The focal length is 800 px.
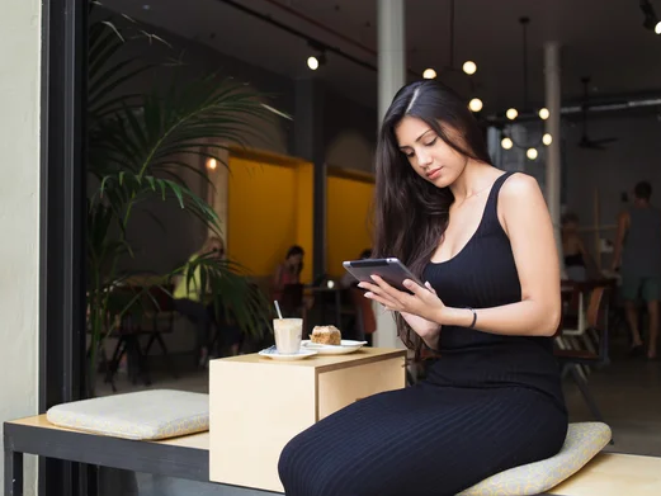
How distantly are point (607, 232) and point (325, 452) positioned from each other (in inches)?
552

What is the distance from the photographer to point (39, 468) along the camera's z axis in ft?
8.93

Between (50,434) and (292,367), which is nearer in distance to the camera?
(292,367)

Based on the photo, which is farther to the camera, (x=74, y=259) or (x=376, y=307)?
(x=376, y=307)

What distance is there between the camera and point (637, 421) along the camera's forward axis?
5.10m

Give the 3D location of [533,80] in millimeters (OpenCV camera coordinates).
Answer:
(3024, -2495, 11969)

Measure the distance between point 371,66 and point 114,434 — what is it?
30.2 ft

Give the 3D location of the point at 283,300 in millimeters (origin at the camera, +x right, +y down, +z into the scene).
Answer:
(-463, 513, 7907)

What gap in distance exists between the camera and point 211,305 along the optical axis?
8163mm

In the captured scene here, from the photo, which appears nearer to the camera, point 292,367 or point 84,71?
point 292,367

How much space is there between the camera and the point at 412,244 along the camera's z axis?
6.97 ft

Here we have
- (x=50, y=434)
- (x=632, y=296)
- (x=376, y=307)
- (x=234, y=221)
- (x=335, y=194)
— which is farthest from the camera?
(x=335, y=194)

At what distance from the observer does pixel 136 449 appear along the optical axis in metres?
2.32

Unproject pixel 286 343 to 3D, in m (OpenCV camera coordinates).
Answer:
(-0.11, 0.24, 2.01)

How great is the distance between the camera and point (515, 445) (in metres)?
1.69

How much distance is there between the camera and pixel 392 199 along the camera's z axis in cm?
210

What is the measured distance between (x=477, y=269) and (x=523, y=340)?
0.62 feet

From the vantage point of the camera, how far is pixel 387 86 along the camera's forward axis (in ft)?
19.0

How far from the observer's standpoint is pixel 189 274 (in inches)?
119

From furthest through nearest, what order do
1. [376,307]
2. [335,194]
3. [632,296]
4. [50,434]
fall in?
[335,194] > [632,296] > [376,307] > [50,434]

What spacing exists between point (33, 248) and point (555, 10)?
759 cm

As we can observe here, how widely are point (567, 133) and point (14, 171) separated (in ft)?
44.6

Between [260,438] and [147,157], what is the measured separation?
4.85 feet
